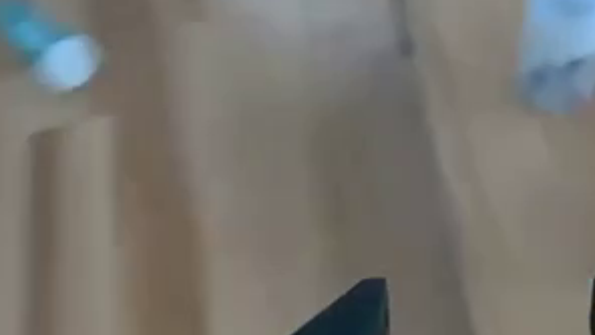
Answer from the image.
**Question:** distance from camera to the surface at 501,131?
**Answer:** about 264 millimetres

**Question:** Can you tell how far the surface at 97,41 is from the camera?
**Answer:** about 394 millimetres

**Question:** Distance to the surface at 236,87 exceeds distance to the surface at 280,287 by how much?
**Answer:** about 52 millimetres

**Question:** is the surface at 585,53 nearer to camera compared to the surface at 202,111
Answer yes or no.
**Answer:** yes

